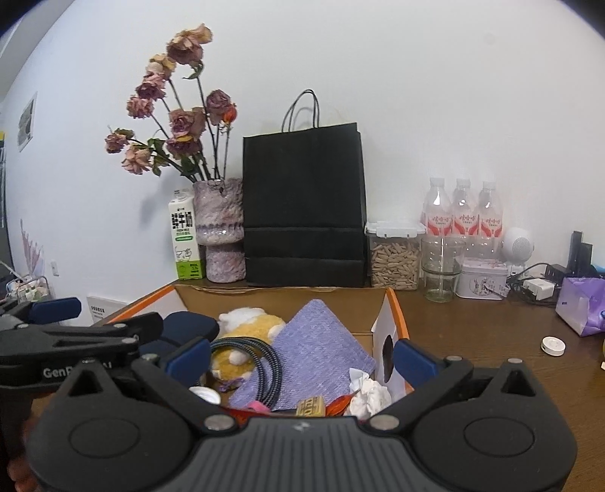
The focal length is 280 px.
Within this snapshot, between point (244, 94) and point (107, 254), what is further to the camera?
point (107, 254)

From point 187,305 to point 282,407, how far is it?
270 mm

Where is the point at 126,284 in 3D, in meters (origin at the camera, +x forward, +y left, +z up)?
(0.940, 0.691, -0.046)

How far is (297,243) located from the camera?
570mm

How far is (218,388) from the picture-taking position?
10.77 inches

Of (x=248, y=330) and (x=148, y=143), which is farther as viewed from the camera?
(x=148, y=143)

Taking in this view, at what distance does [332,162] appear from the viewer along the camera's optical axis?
50.5 centimetres

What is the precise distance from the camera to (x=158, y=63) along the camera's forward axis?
1.378 feet

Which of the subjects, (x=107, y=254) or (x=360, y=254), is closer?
(x=360, y=254)

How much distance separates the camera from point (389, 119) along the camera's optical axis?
1.783 feet

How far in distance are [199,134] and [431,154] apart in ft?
1.636

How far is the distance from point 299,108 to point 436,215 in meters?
0.401

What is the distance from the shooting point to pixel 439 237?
0.509m

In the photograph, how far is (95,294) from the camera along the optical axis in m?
1.040

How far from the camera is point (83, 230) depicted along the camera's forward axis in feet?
3.132

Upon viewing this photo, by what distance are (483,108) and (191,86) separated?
2.550 ft

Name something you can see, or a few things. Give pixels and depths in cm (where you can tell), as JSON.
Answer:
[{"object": "coiled black cable", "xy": [264, 363]}, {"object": "tin", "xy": [480, 280], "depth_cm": 46.1}, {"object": "glass", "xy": [439, 265]}, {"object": "white round lid", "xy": [553, 345]}, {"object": "dark blue case", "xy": [187, 326], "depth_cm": 28.8}, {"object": "open cardboard box", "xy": [394, 304], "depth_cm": 30.5}]

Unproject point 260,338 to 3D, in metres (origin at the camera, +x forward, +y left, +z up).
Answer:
(0.293, 0.046, -0.070)
